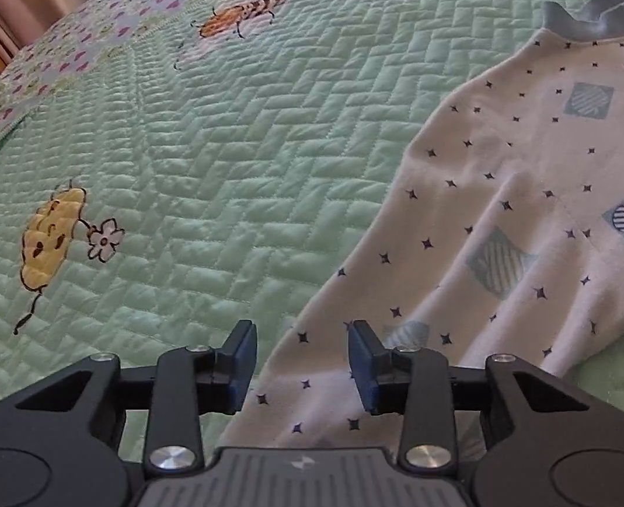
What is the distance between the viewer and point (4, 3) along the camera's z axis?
1.313 metres

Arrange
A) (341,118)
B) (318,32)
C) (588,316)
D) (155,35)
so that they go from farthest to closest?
(155,35) > (318,32) > (341,118) > (588,316)

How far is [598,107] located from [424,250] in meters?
0.130

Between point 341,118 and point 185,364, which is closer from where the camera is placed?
point 185,364

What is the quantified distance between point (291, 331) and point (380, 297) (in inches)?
1.54

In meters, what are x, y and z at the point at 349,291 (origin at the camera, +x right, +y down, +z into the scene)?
(0.015, 0.016, 0.180)

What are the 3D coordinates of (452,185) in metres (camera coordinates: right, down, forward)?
(0.062, -0.029, 0.185)

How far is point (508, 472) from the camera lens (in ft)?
0.177

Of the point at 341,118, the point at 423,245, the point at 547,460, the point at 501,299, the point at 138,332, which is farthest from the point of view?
the point at 341,118

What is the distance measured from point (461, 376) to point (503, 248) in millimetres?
83

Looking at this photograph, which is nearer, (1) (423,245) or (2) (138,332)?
(1) (423,245)

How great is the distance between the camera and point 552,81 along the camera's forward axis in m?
0.208

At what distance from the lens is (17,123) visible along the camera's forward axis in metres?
0.495

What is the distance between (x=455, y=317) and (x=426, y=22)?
0.237 meters

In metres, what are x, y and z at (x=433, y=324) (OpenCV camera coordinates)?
(0.046, 0.027, 0.159)

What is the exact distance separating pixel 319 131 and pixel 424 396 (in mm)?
198

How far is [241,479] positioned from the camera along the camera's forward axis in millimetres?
56

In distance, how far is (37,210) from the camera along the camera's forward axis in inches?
12.55

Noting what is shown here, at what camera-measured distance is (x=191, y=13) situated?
1.651 feet

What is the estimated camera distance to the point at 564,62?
212 mm

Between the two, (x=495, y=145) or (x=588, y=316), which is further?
(x=495, y=145)

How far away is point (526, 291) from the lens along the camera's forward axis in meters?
0.147

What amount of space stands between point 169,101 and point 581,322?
0.347m
